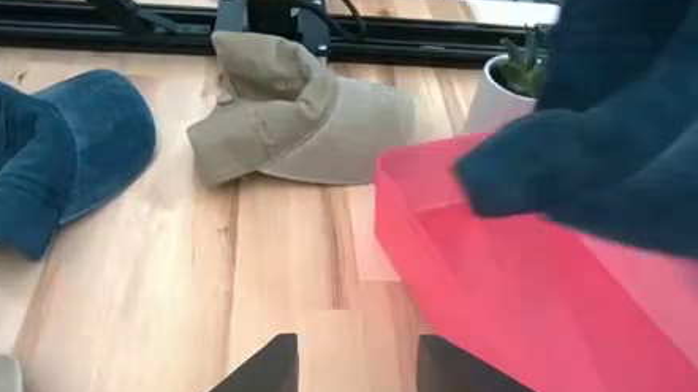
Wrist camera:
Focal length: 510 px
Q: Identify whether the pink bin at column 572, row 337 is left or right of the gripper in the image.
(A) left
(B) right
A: B
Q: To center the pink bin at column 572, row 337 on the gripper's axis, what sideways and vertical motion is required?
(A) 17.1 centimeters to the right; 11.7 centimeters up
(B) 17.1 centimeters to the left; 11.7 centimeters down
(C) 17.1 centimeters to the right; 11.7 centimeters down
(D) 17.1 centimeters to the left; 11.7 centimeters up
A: C
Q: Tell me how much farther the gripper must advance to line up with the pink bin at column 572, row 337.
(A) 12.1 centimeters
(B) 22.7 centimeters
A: B
